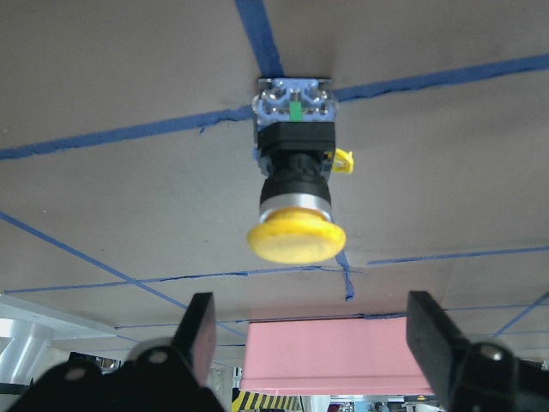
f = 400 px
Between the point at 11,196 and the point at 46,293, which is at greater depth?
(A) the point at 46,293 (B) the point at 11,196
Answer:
A
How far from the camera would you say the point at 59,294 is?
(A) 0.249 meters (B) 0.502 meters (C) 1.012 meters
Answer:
B
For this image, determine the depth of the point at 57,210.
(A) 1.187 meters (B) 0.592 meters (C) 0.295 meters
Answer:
C
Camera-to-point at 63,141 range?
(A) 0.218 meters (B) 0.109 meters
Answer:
A
